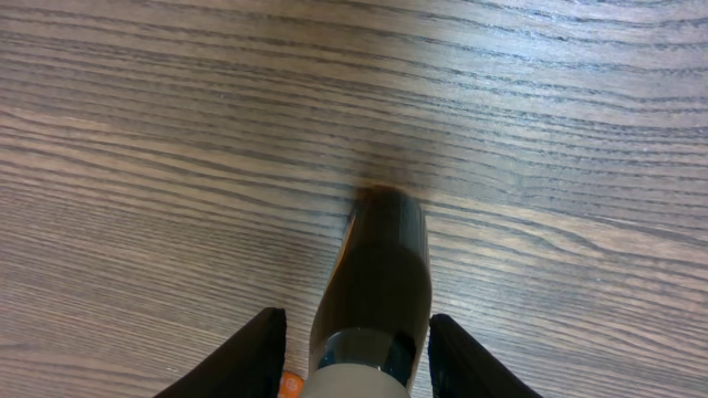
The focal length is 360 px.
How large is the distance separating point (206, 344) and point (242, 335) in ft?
0.55

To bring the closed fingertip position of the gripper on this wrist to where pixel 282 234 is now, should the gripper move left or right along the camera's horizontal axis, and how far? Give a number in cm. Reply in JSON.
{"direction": "left", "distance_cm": 3.5}

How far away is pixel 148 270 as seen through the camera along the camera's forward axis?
0.20m

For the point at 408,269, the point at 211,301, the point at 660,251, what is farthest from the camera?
the point at 211,301

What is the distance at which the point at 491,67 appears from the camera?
0.447ft

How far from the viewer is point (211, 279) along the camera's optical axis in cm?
19.5

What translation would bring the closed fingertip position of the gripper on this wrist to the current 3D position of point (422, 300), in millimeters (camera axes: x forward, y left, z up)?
(9, -20, 5)

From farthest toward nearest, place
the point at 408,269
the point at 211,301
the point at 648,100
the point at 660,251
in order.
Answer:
the point at 211,301 → the point at 660,251 → the point at 648,100 → the point at 408,269

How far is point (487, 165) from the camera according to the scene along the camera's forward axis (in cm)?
15.1

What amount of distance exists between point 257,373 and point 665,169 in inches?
6.51

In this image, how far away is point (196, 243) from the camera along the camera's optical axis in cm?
18.8

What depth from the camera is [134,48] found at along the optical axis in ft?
0.50

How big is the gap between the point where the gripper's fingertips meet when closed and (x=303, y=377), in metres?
0.14

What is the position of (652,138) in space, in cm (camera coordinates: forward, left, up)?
(13.7, -11.5, 2.4)

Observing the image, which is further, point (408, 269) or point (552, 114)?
point (552, 114)

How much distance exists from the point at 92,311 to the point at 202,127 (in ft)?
0.49

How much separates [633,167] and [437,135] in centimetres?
7.9

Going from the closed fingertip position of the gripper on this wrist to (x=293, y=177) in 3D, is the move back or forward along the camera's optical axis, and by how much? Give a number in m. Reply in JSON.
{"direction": "forward", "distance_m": 0.070}

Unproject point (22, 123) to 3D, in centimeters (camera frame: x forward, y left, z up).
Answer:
(17.6, 16.4, 3.8)

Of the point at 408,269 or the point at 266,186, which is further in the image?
the point at 266,186

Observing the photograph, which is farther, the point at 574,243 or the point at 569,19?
the point at 574,243

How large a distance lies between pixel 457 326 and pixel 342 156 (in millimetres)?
95

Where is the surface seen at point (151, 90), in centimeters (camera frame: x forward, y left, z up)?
(15.9, 9.1, 4.9)

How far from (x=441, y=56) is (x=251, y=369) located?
4.86 inches

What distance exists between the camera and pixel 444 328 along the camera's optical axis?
3.28 inches

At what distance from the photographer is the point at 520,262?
165 millimetres

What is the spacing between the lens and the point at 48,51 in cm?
16.0
